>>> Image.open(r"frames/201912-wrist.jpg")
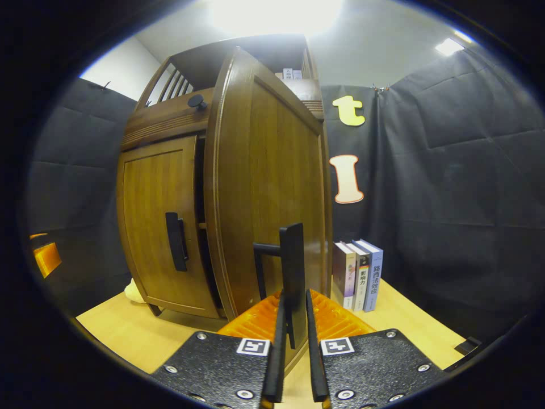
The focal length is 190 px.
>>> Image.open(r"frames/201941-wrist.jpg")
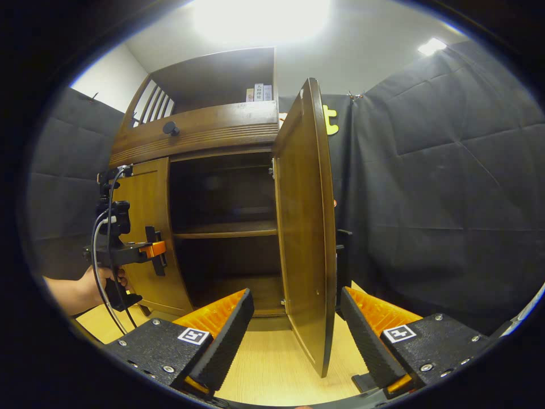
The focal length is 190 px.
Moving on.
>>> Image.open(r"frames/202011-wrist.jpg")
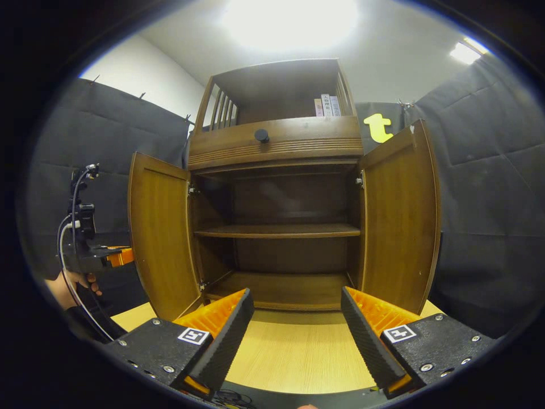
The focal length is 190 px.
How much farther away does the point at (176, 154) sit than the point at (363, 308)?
I'd say 118.2 cm.

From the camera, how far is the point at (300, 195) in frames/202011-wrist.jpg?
Depth: 82.2 cm.

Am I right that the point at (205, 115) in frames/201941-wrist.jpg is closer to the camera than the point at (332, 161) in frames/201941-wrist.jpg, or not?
Yes

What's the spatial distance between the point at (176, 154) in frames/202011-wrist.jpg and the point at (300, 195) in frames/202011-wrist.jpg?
I'd say 109.3 cm.

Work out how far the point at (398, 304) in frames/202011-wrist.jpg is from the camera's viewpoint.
Around 22.6 cm.

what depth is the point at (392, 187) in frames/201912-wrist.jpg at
Estimated at 80.2 cm.

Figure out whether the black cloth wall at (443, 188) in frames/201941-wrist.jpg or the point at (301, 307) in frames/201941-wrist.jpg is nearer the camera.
I'd say the point at (301, 307) in frames/201941-wrist.jpg.

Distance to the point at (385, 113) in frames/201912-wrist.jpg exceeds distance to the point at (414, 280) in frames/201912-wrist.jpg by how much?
My estimate is 26.3 cm.

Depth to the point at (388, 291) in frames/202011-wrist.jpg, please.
Maybe 28.0 cm.

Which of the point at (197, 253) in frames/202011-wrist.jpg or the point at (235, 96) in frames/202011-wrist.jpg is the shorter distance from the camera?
It's the point at (197, 253) in frames/202011-wrist.jpg.

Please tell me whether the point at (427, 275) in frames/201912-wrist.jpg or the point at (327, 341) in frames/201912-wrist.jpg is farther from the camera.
The point at (427, 275) in frames/201912-wrist.jpg is farther.

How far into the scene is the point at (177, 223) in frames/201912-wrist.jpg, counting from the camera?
Estimated at 34.0 cm.

